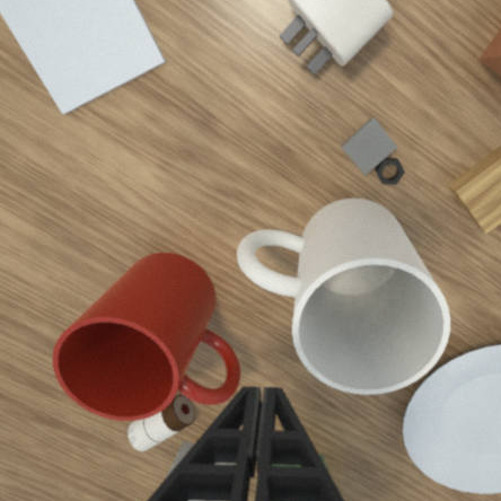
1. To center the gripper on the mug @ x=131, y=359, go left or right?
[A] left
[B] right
A
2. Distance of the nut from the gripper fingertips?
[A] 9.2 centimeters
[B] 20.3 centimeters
B
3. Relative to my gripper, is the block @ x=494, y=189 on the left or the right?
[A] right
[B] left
A
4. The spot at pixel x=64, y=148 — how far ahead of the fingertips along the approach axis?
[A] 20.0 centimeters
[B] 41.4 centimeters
A
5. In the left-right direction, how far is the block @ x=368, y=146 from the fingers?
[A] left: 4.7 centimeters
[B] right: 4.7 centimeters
B
